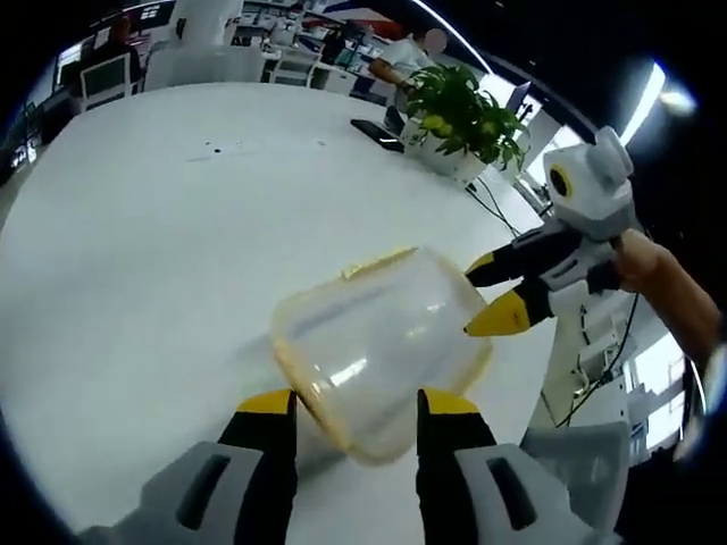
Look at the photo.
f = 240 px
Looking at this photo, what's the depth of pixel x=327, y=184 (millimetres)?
337 millimetres
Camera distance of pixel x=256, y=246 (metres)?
0.222 metres
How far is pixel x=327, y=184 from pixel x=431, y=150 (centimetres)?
41.1 centimetres
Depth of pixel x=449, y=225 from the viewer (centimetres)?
43.4 centimetres
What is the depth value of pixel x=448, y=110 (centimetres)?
47.6 centimetres
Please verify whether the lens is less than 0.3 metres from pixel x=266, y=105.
no
